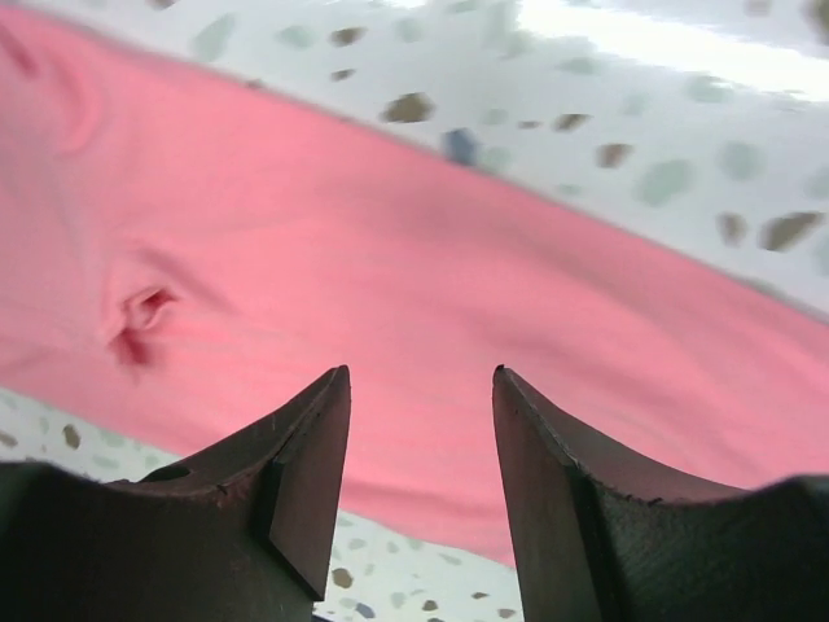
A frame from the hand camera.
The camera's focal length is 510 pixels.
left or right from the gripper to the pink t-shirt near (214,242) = left
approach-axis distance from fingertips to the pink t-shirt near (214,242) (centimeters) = 10
